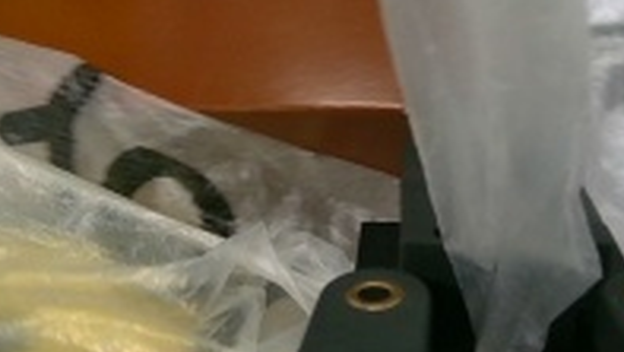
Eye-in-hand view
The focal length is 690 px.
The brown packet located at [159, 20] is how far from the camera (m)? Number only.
0.123
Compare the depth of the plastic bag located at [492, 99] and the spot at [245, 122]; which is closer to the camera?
plastic bag located at [492, 99]
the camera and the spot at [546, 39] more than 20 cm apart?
Nope.
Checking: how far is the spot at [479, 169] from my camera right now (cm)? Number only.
8.2
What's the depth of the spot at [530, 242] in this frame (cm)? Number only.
7.9
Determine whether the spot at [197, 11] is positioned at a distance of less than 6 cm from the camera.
Nope.
